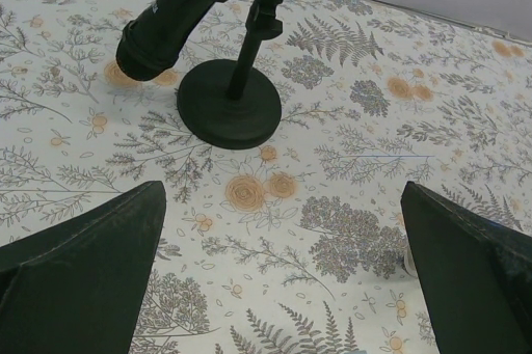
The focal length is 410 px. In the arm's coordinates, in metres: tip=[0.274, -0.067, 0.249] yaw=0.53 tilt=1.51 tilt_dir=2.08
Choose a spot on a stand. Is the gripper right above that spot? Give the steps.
Stand: at (228, 102)
Spot straight below the gripper: (184, 323)
Error right in the picture ≈ 0.008 m
Error up in the picture ≈ 0.215 m
Picture right, in the arm's axes = (cos(yaw), sin(yaw)) = (cos(0.53), sin(0.53)) = (0.863, 0.506)
Picture up, in the arm's axes = (-sin(yaw), cos(yaw)) = (-0.506, 0.863)
Move = error right × picture right + error up × picture up = 0.008 × (0.863, 0.506) + 0.215 × (-0.506, 0.863) = (-0.102, 0.190) m
Target = tip + move = (0.274, -0.067) + (-0.102, 0.190) = (0.172, 0.123) m
Length of the move = √((-0.102)² + 0.190²) = 0.216 m
Lined up (within 0.02 m)? 0.216 ≥ 0.02, so no
